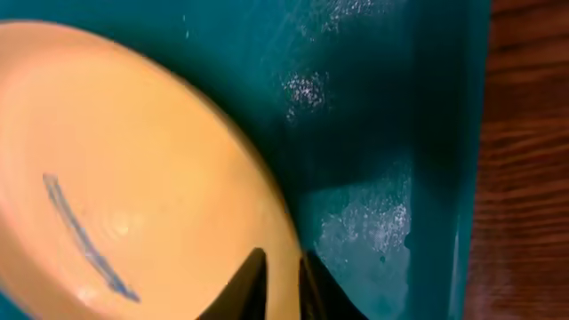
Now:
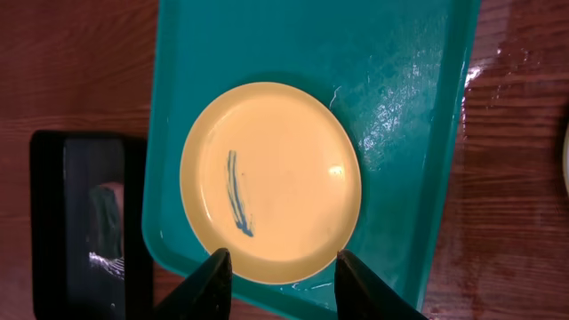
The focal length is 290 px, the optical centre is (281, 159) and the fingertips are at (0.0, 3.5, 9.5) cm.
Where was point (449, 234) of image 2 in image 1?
[485, 259]
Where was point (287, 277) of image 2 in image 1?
out of view
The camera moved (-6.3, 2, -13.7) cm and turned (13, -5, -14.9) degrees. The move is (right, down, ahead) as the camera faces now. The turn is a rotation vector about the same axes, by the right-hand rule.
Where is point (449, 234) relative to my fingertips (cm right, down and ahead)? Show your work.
In image 1: (485, 259)
Lens distortion: small
Corrected for the turn = (485, 259) rotated by (-13, 5, 14.9) degrees = (509, 418)
Shift in y = 418 - 234 = 184 px
Pixels from centre = 418 - 159 = 259 px
Depth = (focal length * move down - pixels from centre * move ahead) / shift = (290 * 2 - 259 * (-13.7)) / 184 = (580 - (-3548.3)) / 184 = 4128.3 / 184 = 22.4 cm
Right of the camera: about 13.1 cm
Down from the camera: about 5.9 cm
Offset = (right, down, depth) - fingertips = (13.1, 5.9, 22.4) - (0.0, 3.5, 9.5) = (13.1, 2.4, 12.9) cm
Between the fingers? no
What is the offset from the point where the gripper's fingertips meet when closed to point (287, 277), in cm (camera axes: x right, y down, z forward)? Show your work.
In image 1: out of view, so can't triangulate
Estimated depth: about 26.6 cm
Right of the camera: about 0.5 cm
Down from the camera: about 11.0 cm
Offset = (right, down, depth) - fingertips = (0.5, 11.0, 26.6) - (0.0, 3.5, 9.5) = (0.5, 7.5, 17.1) cm
Between the fingers? no
